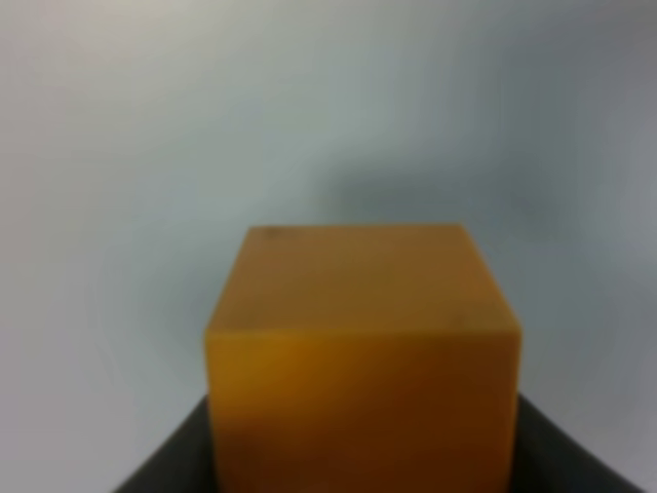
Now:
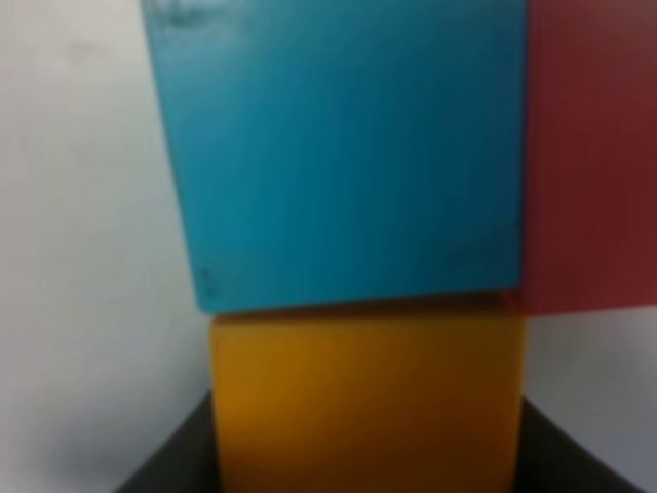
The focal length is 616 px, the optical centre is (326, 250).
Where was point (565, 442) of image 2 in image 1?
on the gripper
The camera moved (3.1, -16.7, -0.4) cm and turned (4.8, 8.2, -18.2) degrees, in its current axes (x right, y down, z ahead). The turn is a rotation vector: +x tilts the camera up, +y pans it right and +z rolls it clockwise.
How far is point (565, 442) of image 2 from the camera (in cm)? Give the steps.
Same point in image 1: it moves with the camera, so can't triangulate
Estimated depth ≈ 9.1 cm
